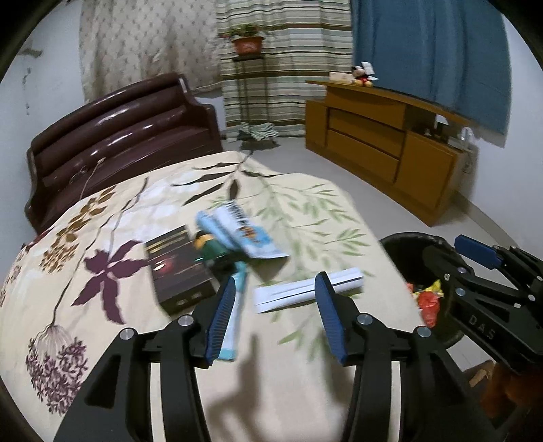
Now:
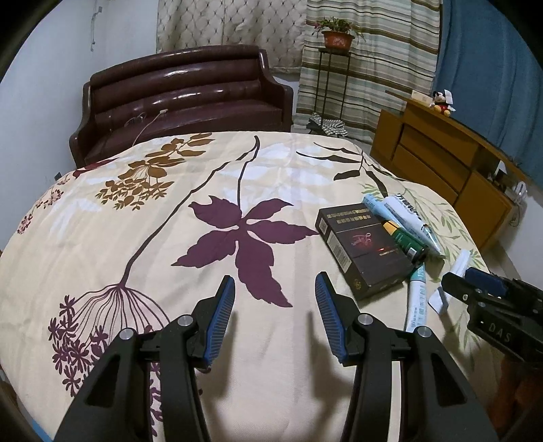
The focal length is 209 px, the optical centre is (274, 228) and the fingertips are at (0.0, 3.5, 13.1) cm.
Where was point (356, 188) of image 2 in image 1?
[202, 206]
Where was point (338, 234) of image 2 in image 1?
[150, 262]
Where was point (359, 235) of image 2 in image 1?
[165, 259]
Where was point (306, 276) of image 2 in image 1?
[136, 299]
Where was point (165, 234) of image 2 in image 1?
[71, 285]
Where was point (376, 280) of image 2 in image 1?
[166, 298]
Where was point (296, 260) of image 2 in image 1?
[131, 289]
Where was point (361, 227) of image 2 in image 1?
[172, 250]
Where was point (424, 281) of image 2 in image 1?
[239, 289]
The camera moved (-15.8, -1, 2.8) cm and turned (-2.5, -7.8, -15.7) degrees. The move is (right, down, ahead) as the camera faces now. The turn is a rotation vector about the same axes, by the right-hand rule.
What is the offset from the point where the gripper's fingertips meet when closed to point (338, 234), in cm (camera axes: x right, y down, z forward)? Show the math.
Same point in image 1: (150, 262)
Lens distortion: too large to triangulate
Estimated depth ~ 16.8 cm
Right of the camera ~ 5.3 cm
Down from the camera ~ 0.5 cm
Offset = (right, down, depth) - fingertips = (5.3, 0.5, 16.8) - (0.0, 3.5, 13.1) = (5.3, -3.0, 3.7) cm
Between the fingers? no
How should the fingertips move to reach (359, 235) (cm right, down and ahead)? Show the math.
Same point in image 1: (165, 259)
Lens distortion: too large to triangulate
Estimated depth ~ 16.8 cm
Right of the camera ~ 7.2 cm
Down from the camera ~ 0.6 cm
Offset = (right, down, depth) - fingertips = (7.2, 0.6, 16.8) - (0.0, 3.5, 13.1) = (7.2, -2.9, 3.7) cm
Between the fingers? no
